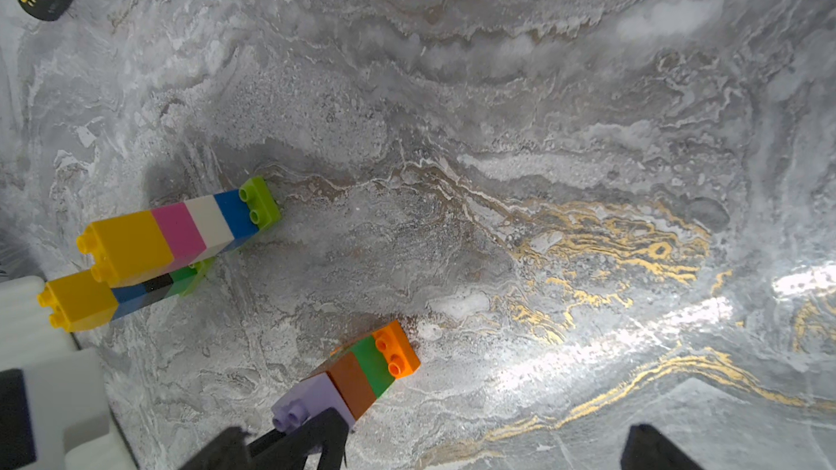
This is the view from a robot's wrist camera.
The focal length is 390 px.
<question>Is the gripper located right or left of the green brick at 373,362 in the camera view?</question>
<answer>Right</answer>
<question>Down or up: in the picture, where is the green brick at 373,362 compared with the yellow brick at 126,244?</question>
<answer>Down</answer>
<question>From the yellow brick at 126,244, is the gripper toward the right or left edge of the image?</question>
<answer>Right</answer>
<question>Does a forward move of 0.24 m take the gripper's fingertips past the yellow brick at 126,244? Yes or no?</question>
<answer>Yes</answer>
